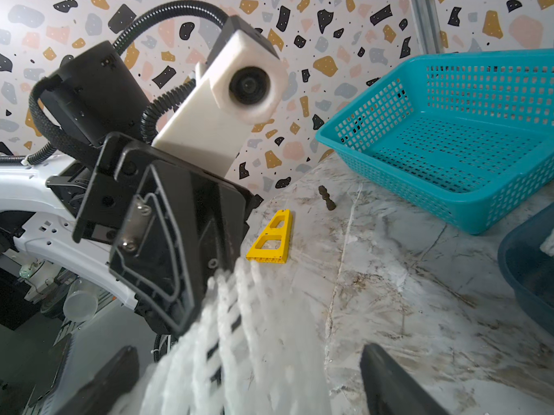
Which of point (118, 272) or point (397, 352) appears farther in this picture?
point (397, 352)

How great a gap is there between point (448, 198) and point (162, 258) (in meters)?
0.308

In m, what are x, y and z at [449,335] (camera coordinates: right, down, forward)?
(0.190, 0.133, 0.327)

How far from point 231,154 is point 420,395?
0.427ft

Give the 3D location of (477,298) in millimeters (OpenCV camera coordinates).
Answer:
(227, 97, 339)

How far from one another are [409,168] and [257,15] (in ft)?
1.444

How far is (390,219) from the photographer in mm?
475

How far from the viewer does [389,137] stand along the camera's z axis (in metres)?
0.612

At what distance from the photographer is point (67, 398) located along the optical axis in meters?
0.570

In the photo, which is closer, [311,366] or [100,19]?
[311,366]

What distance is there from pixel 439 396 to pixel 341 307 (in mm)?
141

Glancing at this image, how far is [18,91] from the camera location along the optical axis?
0.516m

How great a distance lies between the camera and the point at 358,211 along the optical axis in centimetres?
52.2

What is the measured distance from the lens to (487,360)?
298mm

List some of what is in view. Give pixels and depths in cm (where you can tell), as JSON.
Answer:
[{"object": "dark blue bin", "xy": [541, 282], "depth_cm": 31.2}, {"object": "net", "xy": [245, 341]}, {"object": "teal basket", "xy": [477, 130], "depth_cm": 50.8}]

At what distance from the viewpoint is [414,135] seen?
0.583 m

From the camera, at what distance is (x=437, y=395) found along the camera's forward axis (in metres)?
0.297

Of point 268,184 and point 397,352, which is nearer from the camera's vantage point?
point 397,352
